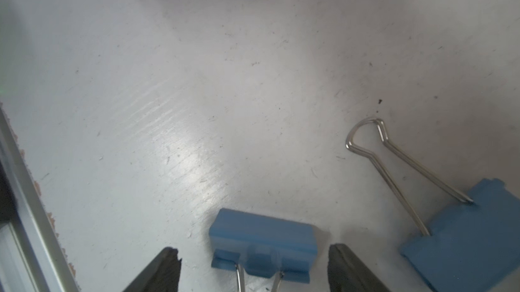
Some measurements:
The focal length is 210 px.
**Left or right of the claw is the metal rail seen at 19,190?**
Left

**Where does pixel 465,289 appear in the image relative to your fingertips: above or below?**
Below

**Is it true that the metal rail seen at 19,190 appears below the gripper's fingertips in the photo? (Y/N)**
N

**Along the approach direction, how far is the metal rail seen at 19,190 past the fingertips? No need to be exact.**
4cm

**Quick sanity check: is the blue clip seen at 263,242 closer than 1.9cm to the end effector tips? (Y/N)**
Y

